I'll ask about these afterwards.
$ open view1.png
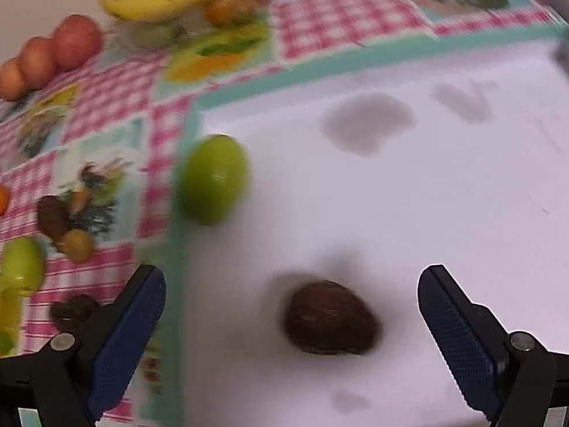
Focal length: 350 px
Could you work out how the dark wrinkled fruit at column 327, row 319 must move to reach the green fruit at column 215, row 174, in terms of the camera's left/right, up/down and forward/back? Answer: left: 5.6 cm, up: 6.0 cm and forward: 5.3 cm
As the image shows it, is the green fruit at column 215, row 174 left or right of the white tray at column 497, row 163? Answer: left
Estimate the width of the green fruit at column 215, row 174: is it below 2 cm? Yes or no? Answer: no
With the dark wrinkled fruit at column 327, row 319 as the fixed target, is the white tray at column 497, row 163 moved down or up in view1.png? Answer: down
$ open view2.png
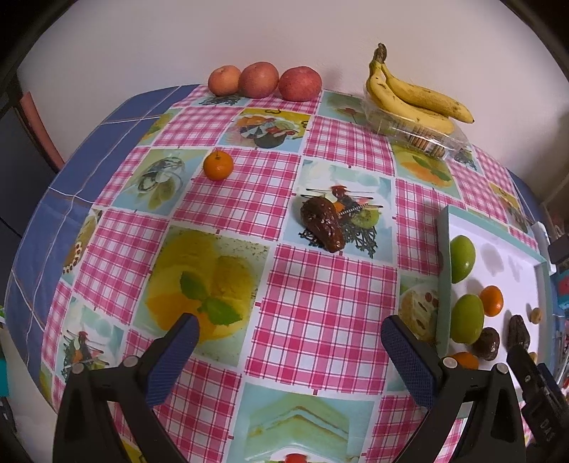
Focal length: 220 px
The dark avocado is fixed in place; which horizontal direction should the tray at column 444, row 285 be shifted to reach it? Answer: left
